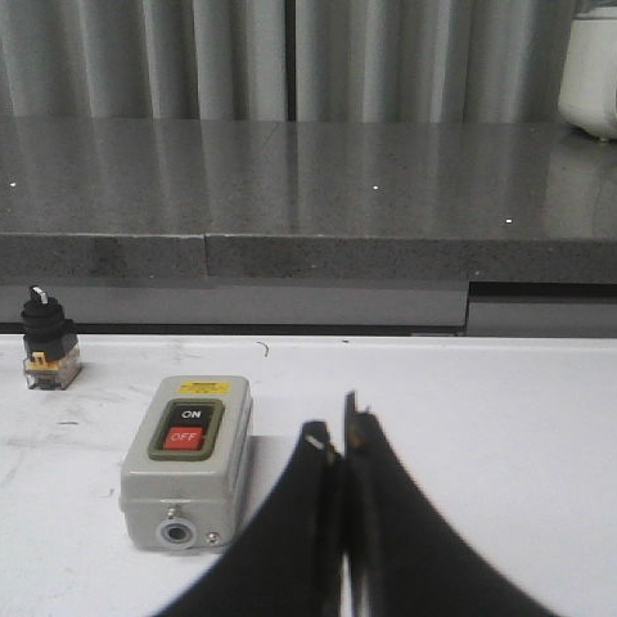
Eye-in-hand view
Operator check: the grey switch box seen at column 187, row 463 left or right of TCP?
Left
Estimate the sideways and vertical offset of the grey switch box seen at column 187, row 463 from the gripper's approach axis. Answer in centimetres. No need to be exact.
8 cm left; 12 cm down
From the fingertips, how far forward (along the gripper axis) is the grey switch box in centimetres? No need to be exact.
17 cm
